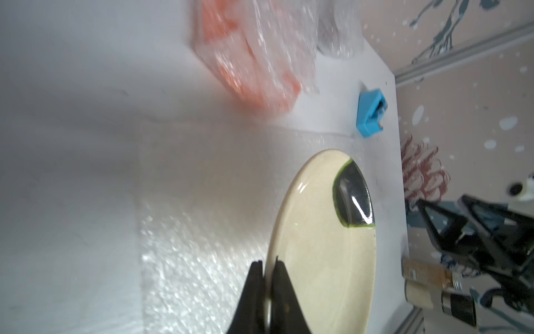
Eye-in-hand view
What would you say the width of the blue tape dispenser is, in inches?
Around 2.3 in
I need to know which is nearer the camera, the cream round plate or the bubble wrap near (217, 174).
The cream round plate
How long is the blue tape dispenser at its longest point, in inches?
Around 4.2 in
